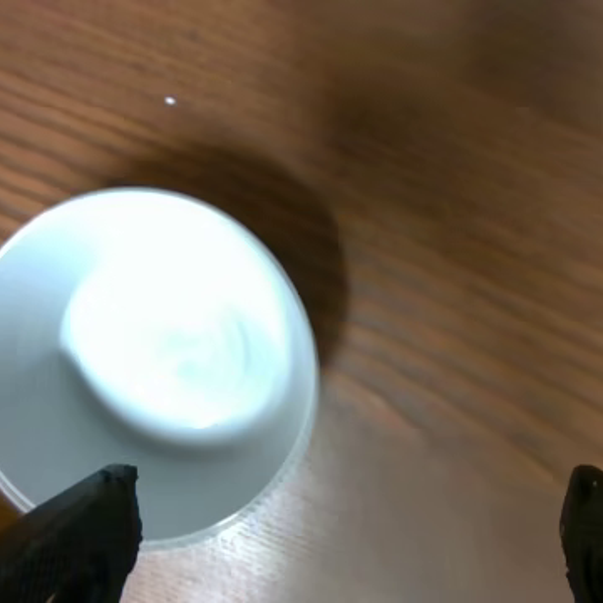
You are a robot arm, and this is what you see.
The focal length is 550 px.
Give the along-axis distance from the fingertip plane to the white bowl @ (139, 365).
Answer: ~12 centimeters
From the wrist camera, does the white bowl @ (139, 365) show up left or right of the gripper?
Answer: Left
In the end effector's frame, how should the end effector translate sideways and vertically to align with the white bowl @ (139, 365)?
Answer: 8 centimeters left and 5 centimeters down
